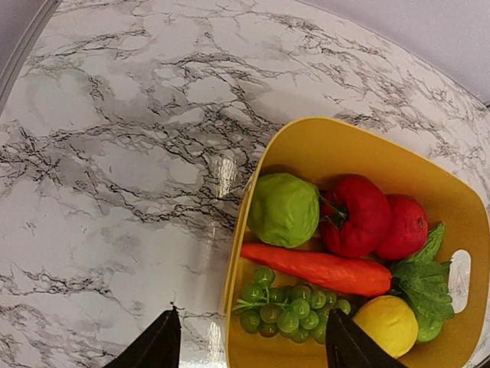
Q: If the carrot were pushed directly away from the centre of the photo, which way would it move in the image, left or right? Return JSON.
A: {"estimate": "right"}
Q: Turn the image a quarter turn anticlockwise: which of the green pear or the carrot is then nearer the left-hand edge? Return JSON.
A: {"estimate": "the green pear"}
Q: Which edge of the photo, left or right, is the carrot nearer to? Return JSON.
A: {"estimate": "right"}
